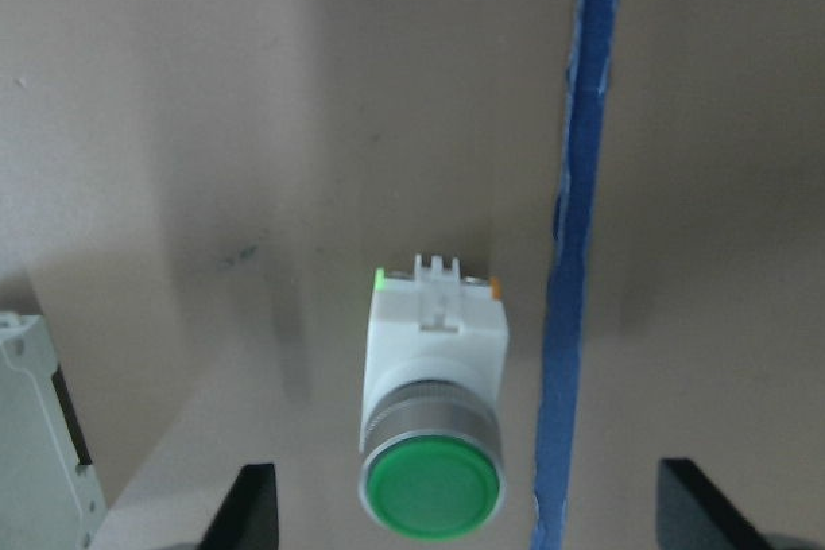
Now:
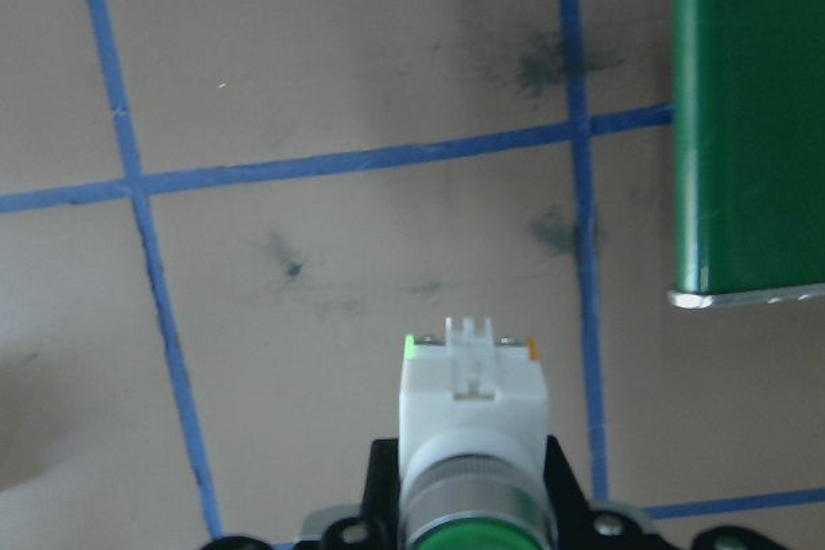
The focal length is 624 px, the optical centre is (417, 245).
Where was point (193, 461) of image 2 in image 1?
[535, 485]
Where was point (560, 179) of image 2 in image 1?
out of view
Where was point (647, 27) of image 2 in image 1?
out of view
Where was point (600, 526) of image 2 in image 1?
on the gripper
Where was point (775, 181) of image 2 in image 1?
out of view
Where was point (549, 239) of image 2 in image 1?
out of view
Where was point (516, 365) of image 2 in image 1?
moved
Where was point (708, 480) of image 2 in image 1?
out of view
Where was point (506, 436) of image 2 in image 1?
moved
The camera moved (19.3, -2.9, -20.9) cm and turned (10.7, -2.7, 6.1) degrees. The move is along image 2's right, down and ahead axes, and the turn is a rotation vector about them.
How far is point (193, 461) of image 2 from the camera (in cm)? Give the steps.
In image 1: (535, 485)
Lens distortion: small
Corrected for the turn = (535, 485) rotated by (-10.7, 2.7, -6.1) degrees = (613, 617)
Parallax in x = 613 − 193 = 420 px
Pixels from centre = 613 − 417 = 196 px
Depth = (focal length × move right − pixels from centre × move ahead) / parallax = (624 × 19.3 − 196 × (-20.9)) / 420 = (12043.2 − (-4096.4)) / 420 = 16139.6 / 420 = 38.4 cm
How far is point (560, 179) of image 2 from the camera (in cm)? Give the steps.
In image 1: out of view, so can't triangulate
Depth ≈ 33.9 cm
